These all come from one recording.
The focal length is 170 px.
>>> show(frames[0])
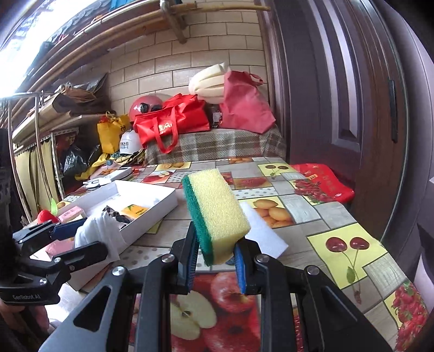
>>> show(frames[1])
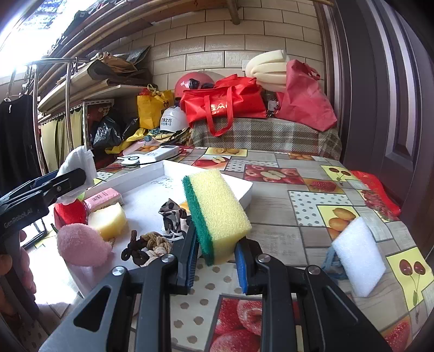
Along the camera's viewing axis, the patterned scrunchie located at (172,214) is 19.5cm out.
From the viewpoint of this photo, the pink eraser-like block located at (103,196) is 26.2cm away.
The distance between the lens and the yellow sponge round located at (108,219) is 20.7cm.
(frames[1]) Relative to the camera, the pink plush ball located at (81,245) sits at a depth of 13.2cm.
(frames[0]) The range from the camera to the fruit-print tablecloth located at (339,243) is 20.2cm.
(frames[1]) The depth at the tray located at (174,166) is 39.3cm.
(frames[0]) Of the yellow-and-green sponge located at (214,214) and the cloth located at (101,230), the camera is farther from the cloth.
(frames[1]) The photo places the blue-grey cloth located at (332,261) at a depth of 14.1cm.
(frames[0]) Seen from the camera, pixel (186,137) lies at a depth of 81.2cm.
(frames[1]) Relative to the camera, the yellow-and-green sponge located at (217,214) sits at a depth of 9.5cm.
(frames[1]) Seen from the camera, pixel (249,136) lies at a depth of 73.4cm.
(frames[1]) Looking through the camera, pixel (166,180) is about 39.2cm away.
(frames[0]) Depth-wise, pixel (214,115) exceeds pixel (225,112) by 16.0cm.
